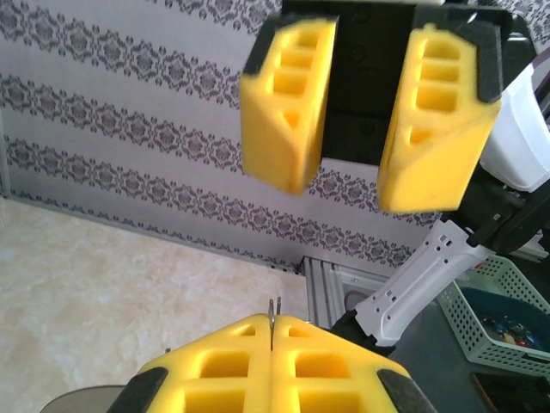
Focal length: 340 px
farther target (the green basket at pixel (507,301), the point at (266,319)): The green basket at pixel (507,301).
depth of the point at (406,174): 8cm.
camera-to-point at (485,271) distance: 97cm.
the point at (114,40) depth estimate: 60cm.
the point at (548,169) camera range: 35cm.
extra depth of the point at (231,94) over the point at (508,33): 51cm.
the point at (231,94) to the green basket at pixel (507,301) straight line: 81cm.
